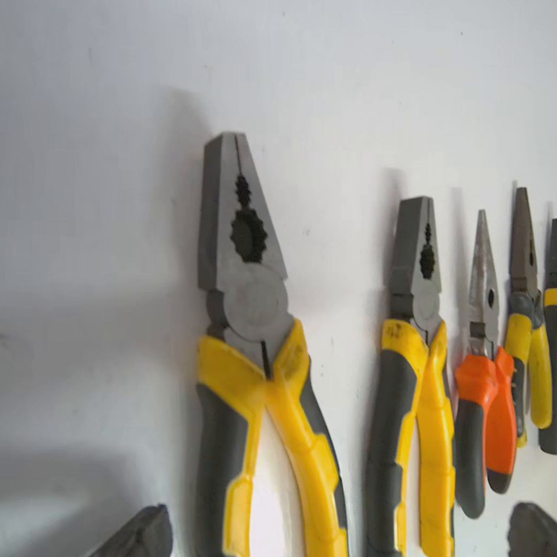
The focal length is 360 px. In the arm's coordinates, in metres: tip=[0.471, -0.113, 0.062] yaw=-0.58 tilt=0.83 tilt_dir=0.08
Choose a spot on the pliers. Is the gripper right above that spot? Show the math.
Pliers: pixel (414, 339)
Where the gripper would land: (243, 460)
Offset right in the picture: about 0.071 m
Offset up in the picture: about 0.037 m
Picture right, in the arm's axes = (cos(yaw), sin(yaw)) = (cos(-0.58), sin(-0.58)) = (0.836, -0.548)
Picture up, in the arm's axes = (-sin(yaw), cos(yaw)) = (0.548, 0.836)
Move = offset right * picture right + offset up * picture up = 0.071 * (0.836, -0.548) + 0.037 * (0.548, 0.836) = (0.080, -0.008) m
Goal = tip + move = (0.471, -0.113) + (0.080, -0.008) = (0.551, -0.121) m
Distance to move = sqrt(0.080^2 + (-0.008)^2) = 0.080 m
Lined up (within 0.02 m)? 0.080 >= 0.02, so no
